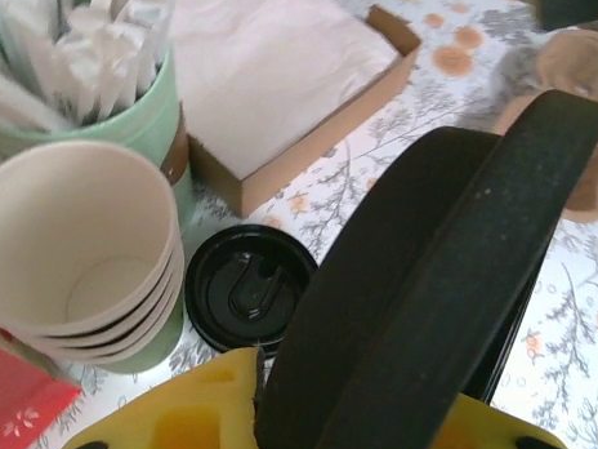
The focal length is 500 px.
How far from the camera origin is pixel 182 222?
36.9 cm

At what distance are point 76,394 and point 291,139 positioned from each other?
22.3 centimetres

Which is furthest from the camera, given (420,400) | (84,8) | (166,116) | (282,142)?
(282,142)

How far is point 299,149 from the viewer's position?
0.372 meters

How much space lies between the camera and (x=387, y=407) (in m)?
0.043

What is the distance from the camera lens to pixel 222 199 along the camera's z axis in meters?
0.389

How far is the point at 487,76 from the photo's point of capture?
483 millimetres

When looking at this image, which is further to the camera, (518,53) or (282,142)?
(518,53)

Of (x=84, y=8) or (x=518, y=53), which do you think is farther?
(x=518, y=53)

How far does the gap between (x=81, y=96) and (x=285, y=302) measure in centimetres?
19.3

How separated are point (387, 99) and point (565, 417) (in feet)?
0.927

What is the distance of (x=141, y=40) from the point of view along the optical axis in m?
0.180

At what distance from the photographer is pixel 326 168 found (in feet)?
1.373

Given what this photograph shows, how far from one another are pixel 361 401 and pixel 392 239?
18 millimetres

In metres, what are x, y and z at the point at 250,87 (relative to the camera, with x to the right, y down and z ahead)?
(-0.039, -0.110, 0.398)

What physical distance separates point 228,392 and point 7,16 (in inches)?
6.38

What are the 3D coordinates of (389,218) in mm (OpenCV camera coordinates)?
(10, -1, 57)

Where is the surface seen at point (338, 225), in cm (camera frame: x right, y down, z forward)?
(3.1, 0.0, 39.6)

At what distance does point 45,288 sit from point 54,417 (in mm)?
96

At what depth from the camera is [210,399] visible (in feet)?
0.246

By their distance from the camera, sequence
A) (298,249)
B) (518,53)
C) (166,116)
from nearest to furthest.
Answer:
1. (166,116)
2. (298,249)
3. (518,53)

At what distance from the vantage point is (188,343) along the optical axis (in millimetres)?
345

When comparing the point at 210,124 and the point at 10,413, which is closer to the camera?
the point at 10,413
